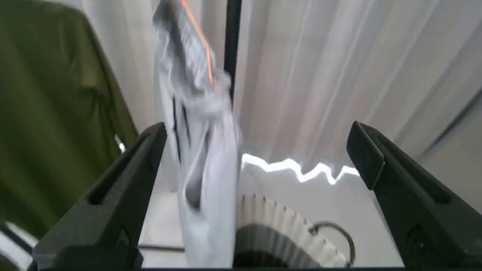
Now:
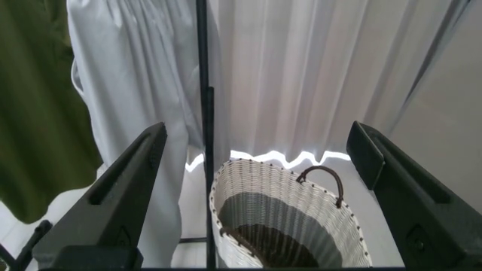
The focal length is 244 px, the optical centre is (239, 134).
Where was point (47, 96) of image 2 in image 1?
[65, 135]
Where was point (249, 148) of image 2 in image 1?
[265, 155]
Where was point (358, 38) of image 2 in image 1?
[403, 63]
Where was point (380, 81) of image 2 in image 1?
[418, 108]
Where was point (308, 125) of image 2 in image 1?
[330, 141]
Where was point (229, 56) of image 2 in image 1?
[256, 67]
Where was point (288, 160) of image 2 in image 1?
[303, 172]
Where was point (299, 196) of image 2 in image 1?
[308, 240]
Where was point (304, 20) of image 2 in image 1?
[345, 39]
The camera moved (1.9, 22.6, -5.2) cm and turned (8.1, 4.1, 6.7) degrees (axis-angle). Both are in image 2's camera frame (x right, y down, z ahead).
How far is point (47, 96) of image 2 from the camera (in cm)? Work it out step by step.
Same point in image 1: (65, 135)
Lens distortion: small
With the camera's turn undone = (65, 135) rotated by (-8.1, -4.1, -6.7) degrees = (37, 194)
Disparity in y = 194 − 96 = 98 px
Pixels from centre = 194 − 134 = 60 px
Depth = (focal length × move down − pixels from centre × move ahead) ÷ disparity = (244 × 22.6 − 60 × (-5.2)) ÷ 98 = (5514.4 − (-312)) ÷ 98 = 5826.4 ÷ 98 = 59.5 cm
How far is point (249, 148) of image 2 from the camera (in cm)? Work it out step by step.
Same point in image 1: (265, 155)
Lens distortion: small
With the camera's turn undone = (265, 155) rotated by (-8.1, -4.1, -6.7) degrees = (252, 188)
Disparity in y = 188 − 148 = 40 px
Pixels from centre = 188 − 134 = 54 px
Depth = (focal length × move down − pixels from centre × move ahead) ÷ disparity = (244 × 22.6 − 54 × (-5.2)) ÷ 40 = (5514.4 − (-280.8)) ÷ 40 = 5795.2 ÷ 40 = 144.9 cm
